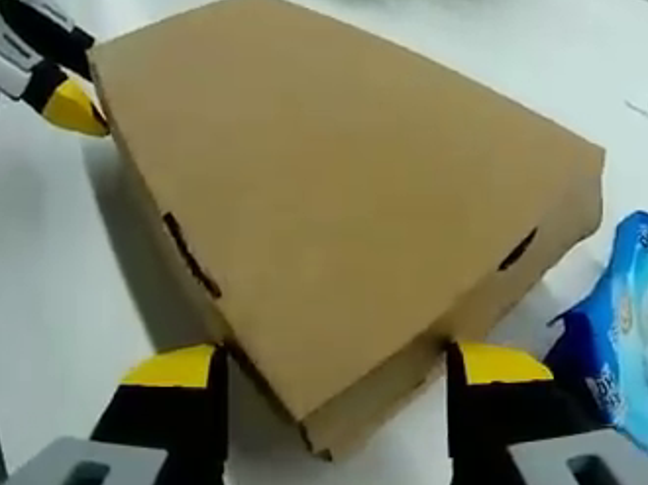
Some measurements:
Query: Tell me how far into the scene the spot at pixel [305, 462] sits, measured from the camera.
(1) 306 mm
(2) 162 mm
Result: 2
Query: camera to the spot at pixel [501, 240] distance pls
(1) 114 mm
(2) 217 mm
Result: 1
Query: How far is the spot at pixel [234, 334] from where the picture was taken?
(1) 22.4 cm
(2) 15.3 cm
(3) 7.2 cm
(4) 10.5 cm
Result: 4
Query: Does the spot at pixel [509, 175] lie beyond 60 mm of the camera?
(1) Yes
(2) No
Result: 1
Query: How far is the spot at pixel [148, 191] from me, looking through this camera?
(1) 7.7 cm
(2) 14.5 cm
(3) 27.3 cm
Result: 2
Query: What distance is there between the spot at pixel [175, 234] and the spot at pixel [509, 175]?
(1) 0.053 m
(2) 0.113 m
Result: 2
